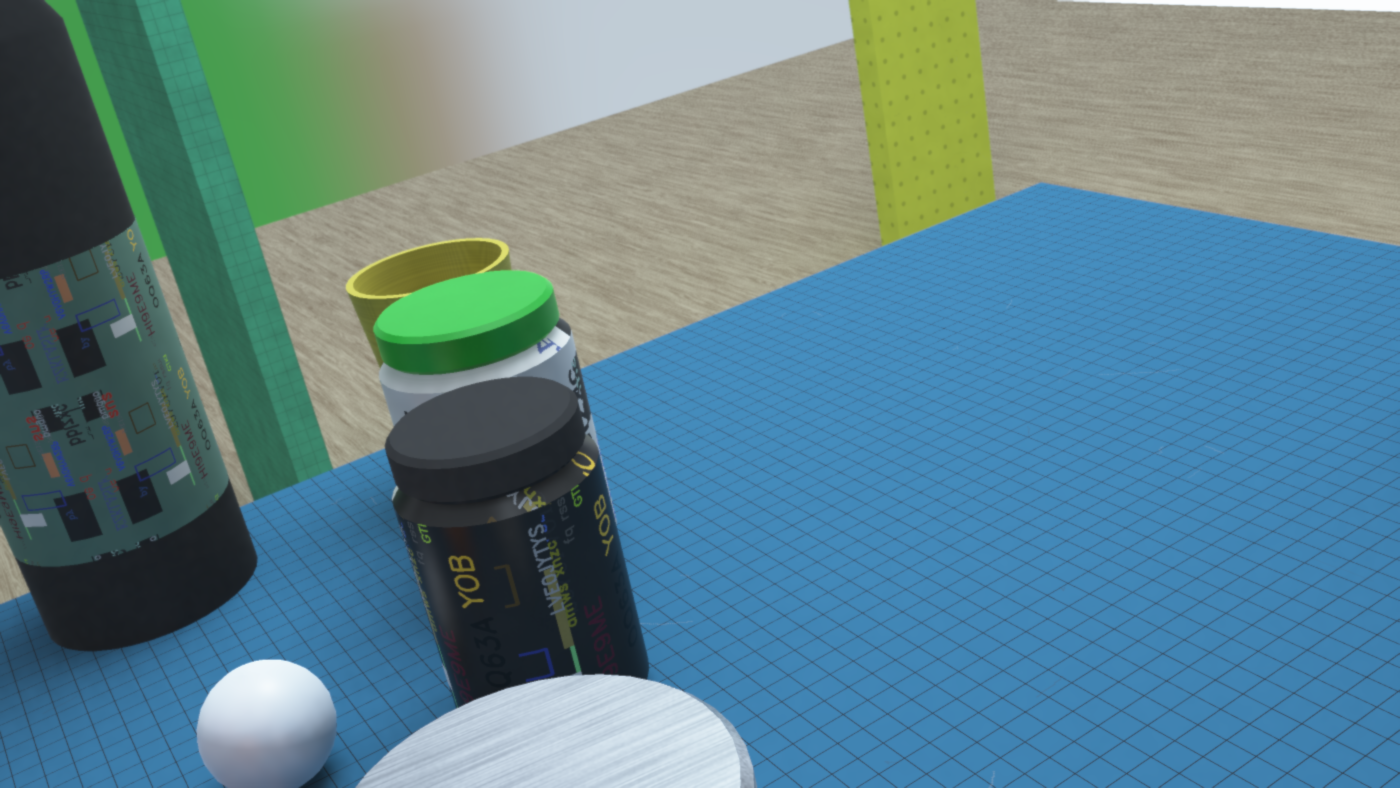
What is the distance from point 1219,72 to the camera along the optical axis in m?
4.444

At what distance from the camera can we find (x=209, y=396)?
3.422 meters

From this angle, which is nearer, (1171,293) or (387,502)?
(387,502)

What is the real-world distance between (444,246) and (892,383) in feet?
0.704

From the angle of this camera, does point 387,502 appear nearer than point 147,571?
No

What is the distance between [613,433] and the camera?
0.655m

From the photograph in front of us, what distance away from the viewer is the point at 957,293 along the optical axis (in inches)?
28.97

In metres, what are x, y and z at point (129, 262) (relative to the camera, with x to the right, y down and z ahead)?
(-0.216, -0.050, 0.528)

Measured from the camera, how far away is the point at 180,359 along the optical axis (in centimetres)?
55.7

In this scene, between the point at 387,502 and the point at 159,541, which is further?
the point at 387,502

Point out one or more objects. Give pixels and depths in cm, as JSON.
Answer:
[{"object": "jar", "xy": [513, 538], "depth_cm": 40.8}]

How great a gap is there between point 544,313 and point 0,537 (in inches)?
108.92

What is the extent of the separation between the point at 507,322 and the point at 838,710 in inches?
6.96

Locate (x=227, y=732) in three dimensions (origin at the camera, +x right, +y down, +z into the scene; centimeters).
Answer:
(-14.5, 10.4, 42.6)

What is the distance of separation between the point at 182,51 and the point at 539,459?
181.5 cm

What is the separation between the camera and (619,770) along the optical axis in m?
0.241

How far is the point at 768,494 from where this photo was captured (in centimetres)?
57.2

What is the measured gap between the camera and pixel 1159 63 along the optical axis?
469.1cm
